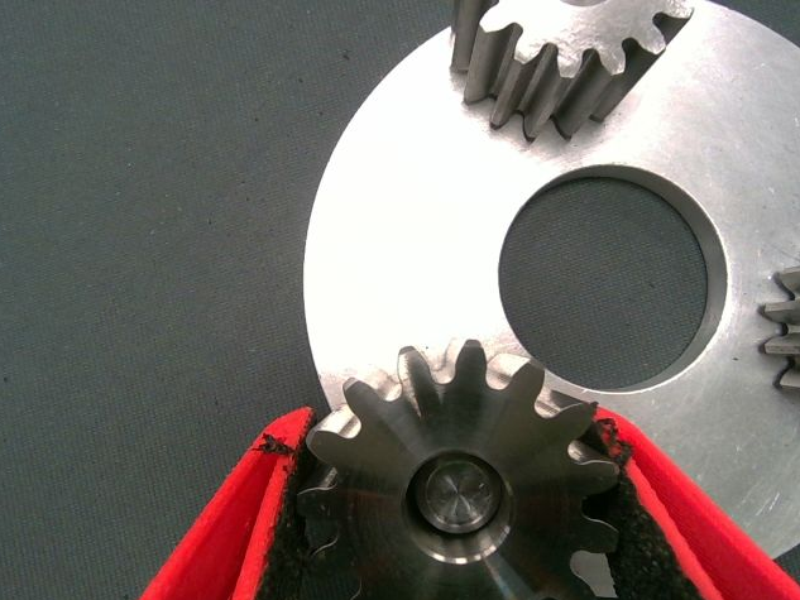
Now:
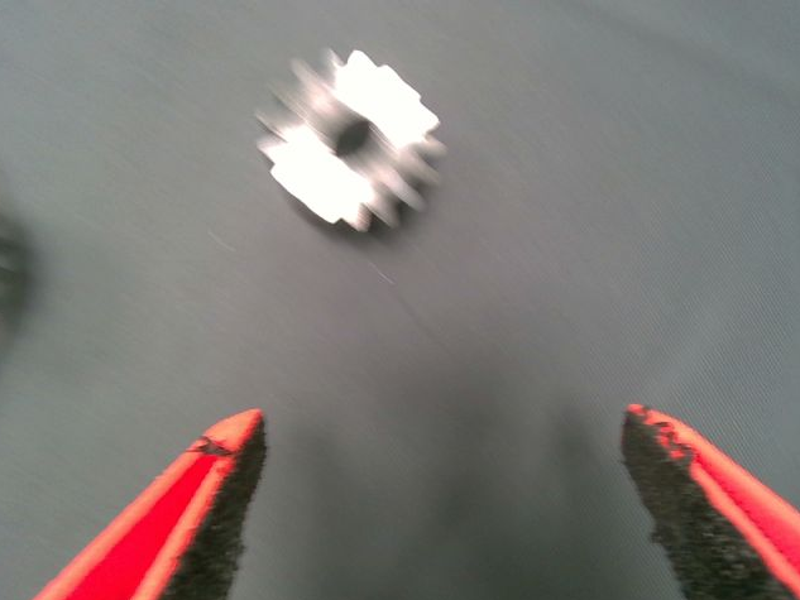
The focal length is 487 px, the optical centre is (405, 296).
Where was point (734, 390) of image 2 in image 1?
out of view
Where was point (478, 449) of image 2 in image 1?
out of view
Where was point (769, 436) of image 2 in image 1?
out of view
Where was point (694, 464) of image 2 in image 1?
on the gripper
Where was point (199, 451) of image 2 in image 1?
on the gripper
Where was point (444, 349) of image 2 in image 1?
out of view
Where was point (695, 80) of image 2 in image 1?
out of view
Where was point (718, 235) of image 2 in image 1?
out of view
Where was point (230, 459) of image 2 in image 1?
on the gripper
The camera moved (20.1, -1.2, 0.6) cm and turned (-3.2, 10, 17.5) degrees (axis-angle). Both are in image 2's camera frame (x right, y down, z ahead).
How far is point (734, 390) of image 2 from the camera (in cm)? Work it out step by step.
Same point in image 1: out of view, so can't triangulate
Depth: about 15.3 cm
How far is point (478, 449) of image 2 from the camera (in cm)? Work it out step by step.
Same point in image 1: out of view, so can't triangulate
Depth: about 14.4 cm
